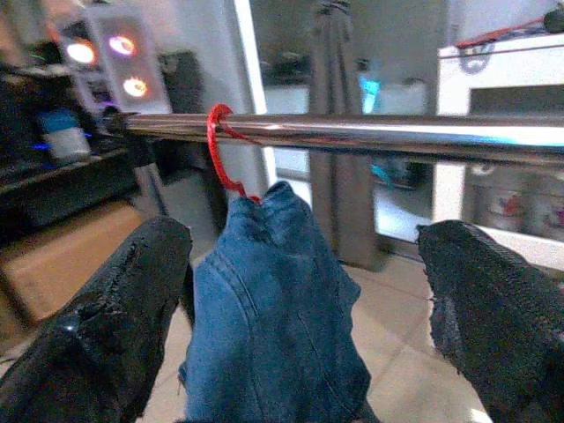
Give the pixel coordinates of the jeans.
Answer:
(272, 308)

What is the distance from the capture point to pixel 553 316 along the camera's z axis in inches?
2.45

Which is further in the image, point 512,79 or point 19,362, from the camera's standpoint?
point 512,79

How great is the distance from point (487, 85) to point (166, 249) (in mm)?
792

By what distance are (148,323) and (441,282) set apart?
0.220 ft

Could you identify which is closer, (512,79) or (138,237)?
(138,237)

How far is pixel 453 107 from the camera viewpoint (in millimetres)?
753

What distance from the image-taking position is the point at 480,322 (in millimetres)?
74

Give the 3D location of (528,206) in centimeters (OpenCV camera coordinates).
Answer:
(58.9, 0.1, 84.0)

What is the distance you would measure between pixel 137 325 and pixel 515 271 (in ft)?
0.253

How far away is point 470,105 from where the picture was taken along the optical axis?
0.737 metres

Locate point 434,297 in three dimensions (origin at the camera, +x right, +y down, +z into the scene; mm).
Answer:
(39, 23, 89)

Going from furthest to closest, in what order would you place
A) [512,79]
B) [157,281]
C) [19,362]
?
[512,79] → [157,281] → [19,362]

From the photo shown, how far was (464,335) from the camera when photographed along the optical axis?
79 mm

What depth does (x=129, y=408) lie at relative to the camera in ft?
0.223

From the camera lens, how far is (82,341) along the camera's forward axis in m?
0.059

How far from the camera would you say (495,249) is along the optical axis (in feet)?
0.266

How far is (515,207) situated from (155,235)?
0.960m
